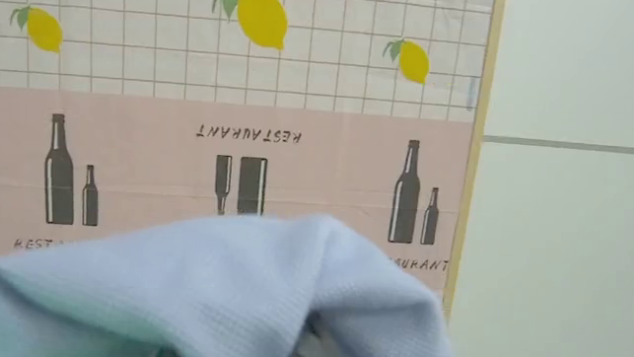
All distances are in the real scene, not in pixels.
How distant is the spot at pixel (102, 185) from the spot at pixel (459, 149)?
=> ~62.1 cm.
Please compute the straight-line distance between the spot at pixel (322, 10) and the spot at pixel (306, 91).
=> ~12.7 cm.
Determine the distance from the spot at pixel (28, 35) to the spot at pixel (169, 184).
=> ~31.7 cm.
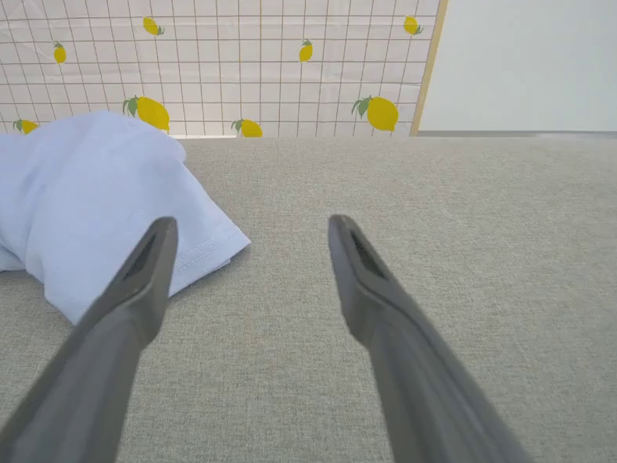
How distant is the garment at (50, 200) from the spot at pixel (538, 118)?
=> ~140.6 cm.
Please compute the straight-line distance between the spot at pixel (287, 115) and the spot at pixel (466, 321).
=> ~81.0 cm.
Determine the distance from the spot at pixel (482, 65) to the spot at pixel (554, 419).
=> ~114.2 cm.
